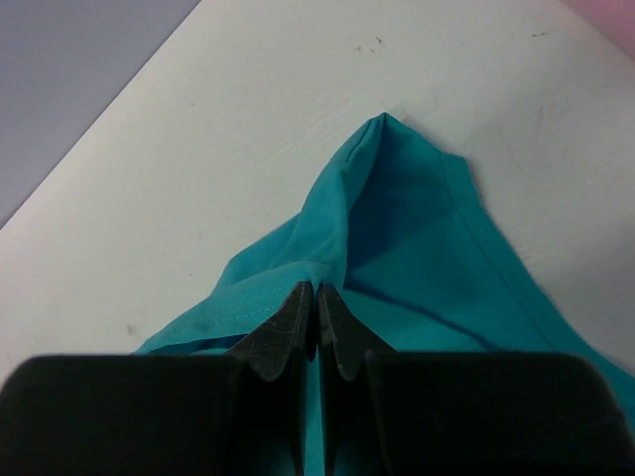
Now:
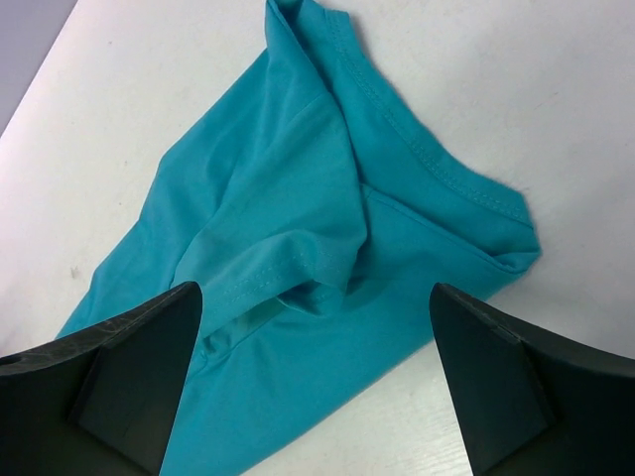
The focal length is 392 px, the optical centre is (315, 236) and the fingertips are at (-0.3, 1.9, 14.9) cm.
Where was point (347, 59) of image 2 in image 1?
[464, 209]
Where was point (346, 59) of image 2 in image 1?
[463, 209]
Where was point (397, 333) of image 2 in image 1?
out of view
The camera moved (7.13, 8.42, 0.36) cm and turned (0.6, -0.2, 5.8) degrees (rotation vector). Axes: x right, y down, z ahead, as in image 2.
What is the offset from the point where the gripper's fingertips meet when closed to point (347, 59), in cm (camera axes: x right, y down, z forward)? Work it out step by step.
In image 1: (464, 209)
Lens distortion: small
With the camera's turn undone = (464, 209) rotated by (-0.6, 0.2, -5.8) degrees = (462, 198)
Parallax in y = 198 − 59 = 139 px
Pixels from centre = 198 − 236 = -38 px
Depth = (focal length × move down − pixels from centre × move ahead) / parallax = (392 × 8.42 − (-38) × 0.36) / 139 = (3300.64 − (-13.68)) / 139 = 3314.32 / 139 = 23.8 cm
Right of the camera = (x − centre x) × depth / focal length = (347 − 315) × 23.8 / 392 = 1.9 cm
Down from the camera = (y − centre y) × depth / focal length = (59 − 236) × 23.8 / 392 = -10.7 cm
From the fingertips = (right, down, depth) − fingertips = (1.9, -10.7, 23.8) − (-0.3, 1.9, 14.9) = (2.2, -12.6, 8.9) cm
Is that point where the fingertips would close? no
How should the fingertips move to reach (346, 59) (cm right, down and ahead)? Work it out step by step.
In image 1: (463, 209)
Lens distortion: small
With the camera's turn undone = (463, 209) rotated by (-0.6, 0.2, -5.8) degrees = (461, 198)
Parallax in y = 198 − 59 = 139 px
Pixels from centre = 198 − 236 = -38 px
Depth = (focal length × move down − pixels from centre × move ahead) / parallax = (392 × 8.42 − (-38) × 0.36) / 139 = (3300.64 − (-13.68)) / 139 = 3314.32 / 139 = 23.8 cm
Right of the camera = (x − centre x) × depth / focal length = (346 − 315) × 23.8 / 392 = 1.9 cm
Down from the camera = (y − centre y) × depth / focal length = (59 − 236) × 23.8 / 392 = -10.7 cm
From the fingertips = (right, down, depth) − fingertips = (1.9, -10.7, 23.8) − (-0.3, 1.9, 14.9) = (2.2, -12.6, 8.9) cm
Is that point where the fingertips would close? no
